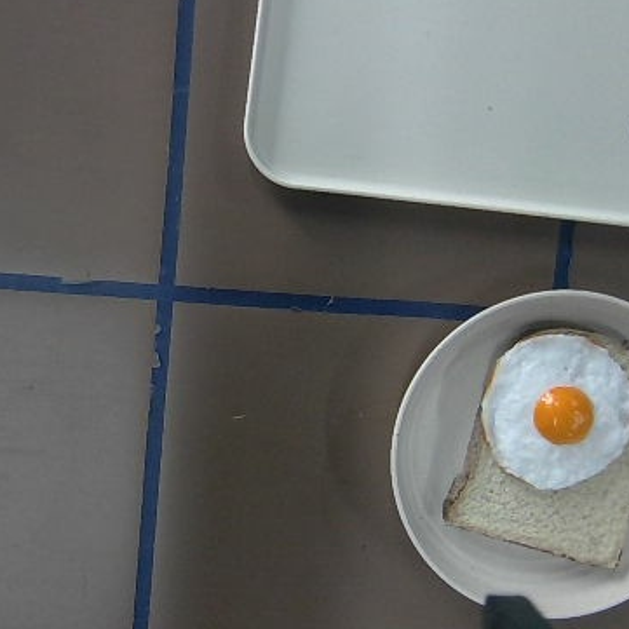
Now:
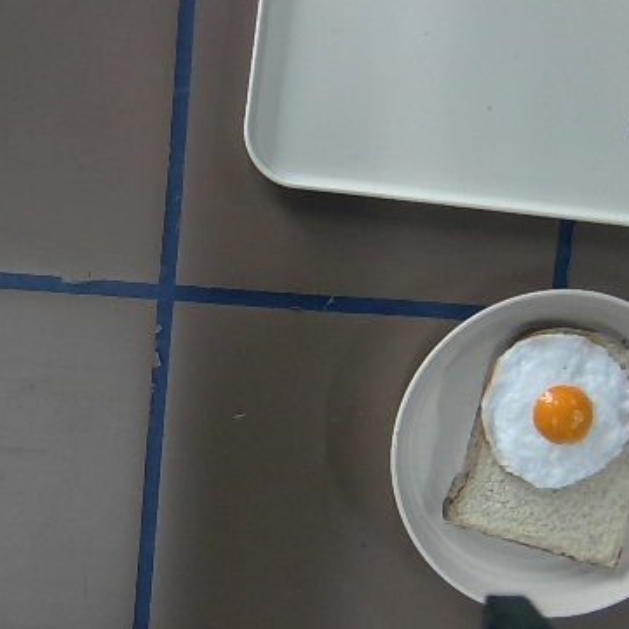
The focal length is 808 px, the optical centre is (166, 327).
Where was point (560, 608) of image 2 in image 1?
[560, 610]
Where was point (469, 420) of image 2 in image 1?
[469, 421]
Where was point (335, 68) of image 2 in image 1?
[335, 68]
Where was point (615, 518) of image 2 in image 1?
[616, 519]
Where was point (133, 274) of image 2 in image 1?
[132, 274]
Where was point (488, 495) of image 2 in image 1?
[489, 496]
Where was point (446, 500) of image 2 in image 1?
[447, 502]
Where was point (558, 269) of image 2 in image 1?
[559, 269]
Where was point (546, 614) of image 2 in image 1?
[546, 615]
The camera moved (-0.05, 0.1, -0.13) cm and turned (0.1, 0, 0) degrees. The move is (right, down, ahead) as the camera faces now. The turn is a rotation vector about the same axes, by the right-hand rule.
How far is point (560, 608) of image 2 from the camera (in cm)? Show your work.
Same point in image 1: (560, 610)
Lens distortion: small
Corrected for the turn = (560, 610) rotated by (-0.1, 0, 0) degrees = (560, 612)
Shift in y = 612 − 608 = 4 px, too small to triangulate
Estimated depth ≈ 49.1 cm
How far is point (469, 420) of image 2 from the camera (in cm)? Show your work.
Same point in image 1: (469, 421)
Lens distortion: small
Corrected for the turn = (469, 421) rotated by (-0.1, 0, 0) degrees = (469, 422)
Shift in y = 422 − 420 = 2 px, too small to triangulate
Estimated depth ≈ 49.7 cm
